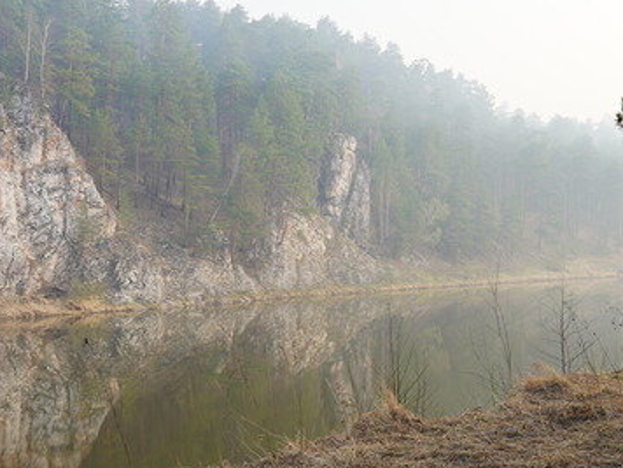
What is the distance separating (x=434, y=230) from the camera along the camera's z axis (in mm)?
51741

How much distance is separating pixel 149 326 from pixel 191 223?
15451 mm

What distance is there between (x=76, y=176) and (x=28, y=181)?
2.18 meters

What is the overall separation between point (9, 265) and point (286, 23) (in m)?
44.5

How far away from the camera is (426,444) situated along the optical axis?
6.17 meters

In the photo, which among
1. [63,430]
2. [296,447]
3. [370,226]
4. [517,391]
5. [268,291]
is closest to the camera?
[296,447]

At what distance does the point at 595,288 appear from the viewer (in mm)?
39611

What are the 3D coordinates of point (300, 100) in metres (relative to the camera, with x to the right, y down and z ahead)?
(-0.52, -8.83, 44.64)

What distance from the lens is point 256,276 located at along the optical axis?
1522 inches

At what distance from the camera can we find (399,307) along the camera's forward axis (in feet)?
98.3

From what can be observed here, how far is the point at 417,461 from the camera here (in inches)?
219

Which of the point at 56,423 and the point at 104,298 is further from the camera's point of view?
the point at 104,298

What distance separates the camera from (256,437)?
8915mm

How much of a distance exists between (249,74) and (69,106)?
11352 millimetres

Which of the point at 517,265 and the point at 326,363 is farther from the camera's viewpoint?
the point at 517,265

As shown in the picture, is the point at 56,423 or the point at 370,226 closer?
the point at 56,423

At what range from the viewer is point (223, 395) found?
12240 millimetres

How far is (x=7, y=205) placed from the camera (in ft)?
107

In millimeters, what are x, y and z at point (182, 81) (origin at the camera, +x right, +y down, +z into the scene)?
(-7163, -8772, 40159)

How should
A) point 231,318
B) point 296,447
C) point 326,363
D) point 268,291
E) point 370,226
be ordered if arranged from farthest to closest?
point 370,226, point 268,291, point 231,318, point 326,363, point 296,447

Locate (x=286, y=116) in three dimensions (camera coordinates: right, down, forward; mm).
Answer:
(-1373, -7361, 42400)

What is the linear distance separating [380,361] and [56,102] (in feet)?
102

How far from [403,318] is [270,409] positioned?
48.6 feet
